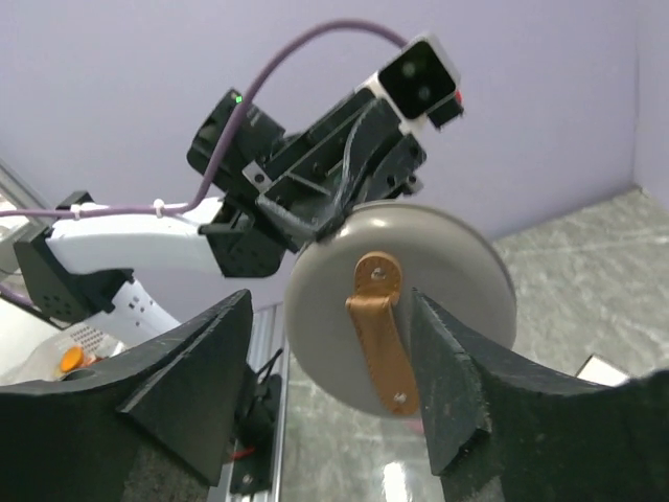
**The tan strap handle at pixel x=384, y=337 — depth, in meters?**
The camera is 0.173 m from the tan strap handle at pixel x=384, y=337.

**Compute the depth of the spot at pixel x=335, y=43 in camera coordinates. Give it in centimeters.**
The spot at pixel x=335, y=43 sits about 61.5 cm away.

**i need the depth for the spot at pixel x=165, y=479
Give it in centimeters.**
Approximately 7.9 cm.

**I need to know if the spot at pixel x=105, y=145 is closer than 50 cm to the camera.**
no

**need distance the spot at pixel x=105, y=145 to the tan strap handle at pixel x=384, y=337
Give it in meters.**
It's about 0.689 m.

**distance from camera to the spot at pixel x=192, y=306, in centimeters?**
Close to 91.4 cm.

